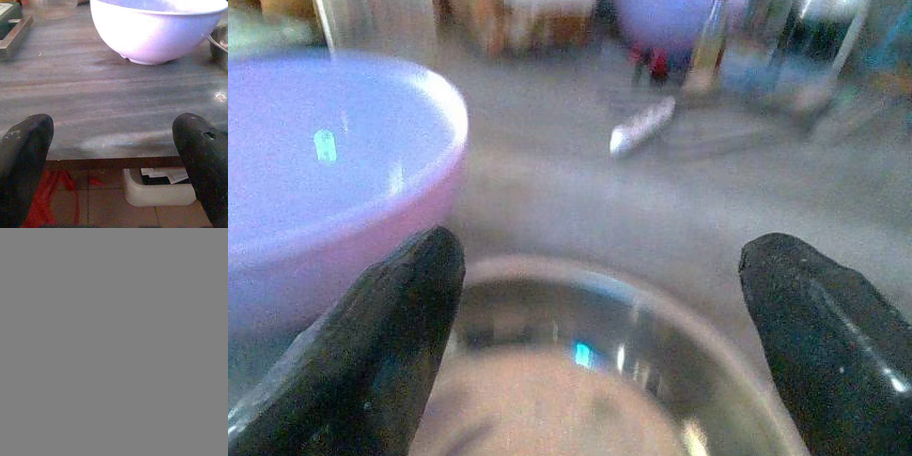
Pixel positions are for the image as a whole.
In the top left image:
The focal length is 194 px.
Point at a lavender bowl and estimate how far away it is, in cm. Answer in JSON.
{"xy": [156, 28], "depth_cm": 15.7}
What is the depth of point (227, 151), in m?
0.064
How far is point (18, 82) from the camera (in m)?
0.186
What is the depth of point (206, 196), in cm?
7.1
